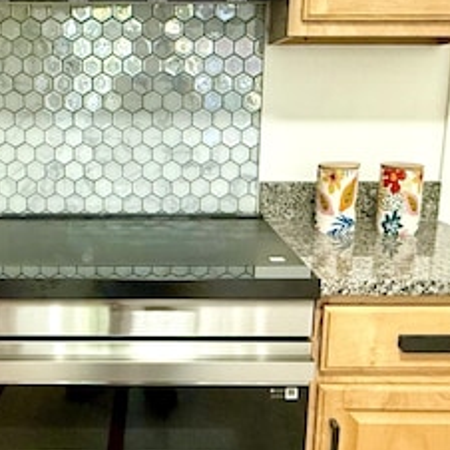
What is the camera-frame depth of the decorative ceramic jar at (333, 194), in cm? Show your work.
Edge pixels: (338, 162), (333, 235)
Actual size parallel to the image plane ≈ 17.8 cm
Size in pixels = √((338 - 333)² + (235 - 162)²) = 73 px
Focal length ≈ 690 px
Depth = focal length · actual size / size in pixels = 690 · 17.8 / 73 = 168.2 cm
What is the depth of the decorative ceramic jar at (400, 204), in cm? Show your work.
Edge pixels: (403, 162), (396, 237)
Actual size parallel to the image plane ≈ 18.0 cm
Size in pixels = √((403 - 396)² + (237 - 162)²) = 75 px
Depth = focal length · actual size / size in pixels = 690 · 18.0 / 75 = 165.6 cm
